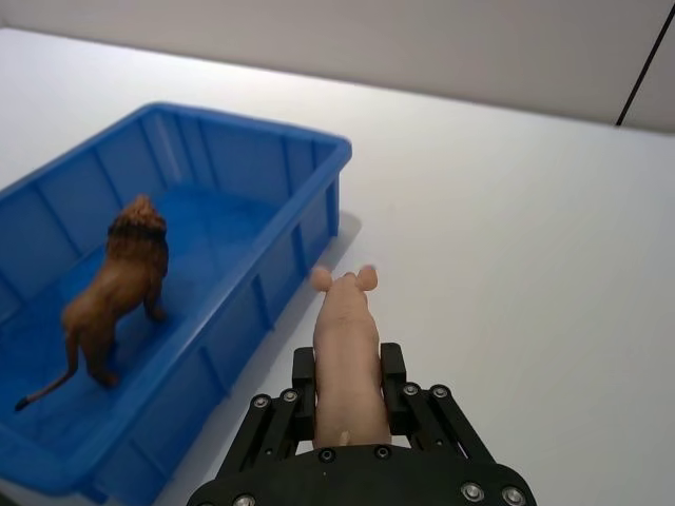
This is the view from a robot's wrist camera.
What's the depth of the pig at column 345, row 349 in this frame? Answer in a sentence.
In this image, the depth of the pig at column 345, row 349 is roughly 16.0 centimetres.
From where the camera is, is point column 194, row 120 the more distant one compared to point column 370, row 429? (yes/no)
yes
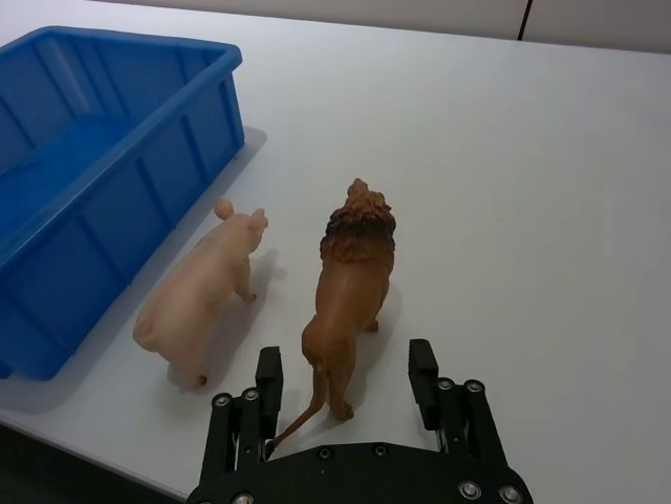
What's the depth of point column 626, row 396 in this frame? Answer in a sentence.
In this image, the depth of point column 626, row 396 is roughly 18.7 centimetres.
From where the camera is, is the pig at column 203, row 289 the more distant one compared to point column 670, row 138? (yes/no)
no
